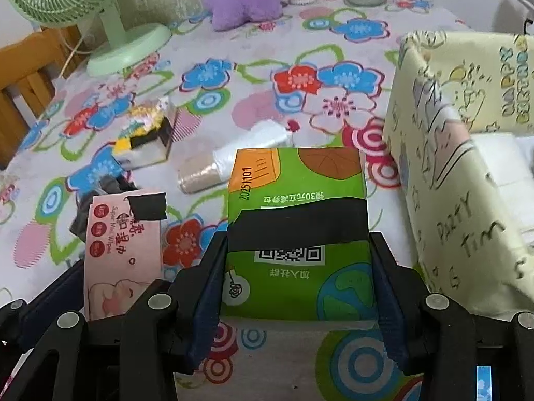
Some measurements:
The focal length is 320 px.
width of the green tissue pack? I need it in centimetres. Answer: 5
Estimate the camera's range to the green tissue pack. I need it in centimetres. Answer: 11
